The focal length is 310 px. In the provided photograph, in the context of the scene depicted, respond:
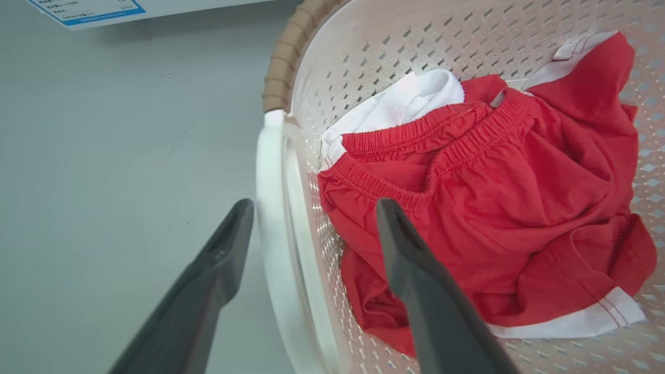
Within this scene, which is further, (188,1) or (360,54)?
(188,1)

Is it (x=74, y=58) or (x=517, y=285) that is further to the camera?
(x=74, y=58)

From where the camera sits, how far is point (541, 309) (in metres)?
0.20

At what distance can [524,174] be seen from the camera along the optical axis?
197 millimetres

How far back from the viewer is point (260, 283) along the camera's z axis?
25.5 cm

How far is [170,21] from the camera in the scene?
27.4cm

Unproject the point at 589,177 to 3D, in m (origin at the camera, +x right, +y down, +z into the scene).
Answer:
(0.161, -0.006, 0.196)

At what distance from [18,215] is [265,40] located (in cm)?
27.3

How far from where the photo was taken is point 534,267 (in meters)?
0.21

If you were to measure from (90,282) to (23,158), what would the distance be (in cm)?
12.9

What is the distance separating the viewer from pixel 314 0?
0.13 meters

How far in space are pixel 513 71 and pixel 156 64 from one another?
0.30m

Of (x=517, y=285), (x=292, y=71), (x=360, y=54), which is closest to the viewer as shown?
(x=292, y=71)

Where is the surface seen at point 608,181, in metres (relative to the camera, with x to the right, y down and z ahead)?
(0.173, -0.003, 0.195)

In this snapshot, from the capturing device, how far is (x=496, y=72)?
0.23 meters

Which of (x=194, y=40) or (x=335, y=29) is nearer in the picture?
(x=335, y=29)

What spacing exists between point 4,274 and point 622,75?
1.672ft

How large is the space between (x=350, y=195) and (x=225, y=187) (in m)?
0.12

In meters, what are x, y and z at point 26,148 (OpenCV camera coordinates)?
(-0.277, -0.035, 0.255)

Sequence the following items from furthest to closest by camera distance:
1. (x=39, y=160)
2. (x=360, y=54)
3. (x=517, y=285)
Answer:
(x=39, y=160)
(x=517, y=285)
(x=360, y=54)

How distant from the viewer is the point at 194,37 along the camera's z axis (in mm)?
276

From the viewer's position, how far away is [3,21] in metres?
0.26

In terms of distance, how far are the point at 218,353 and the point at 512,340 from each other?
0.22m
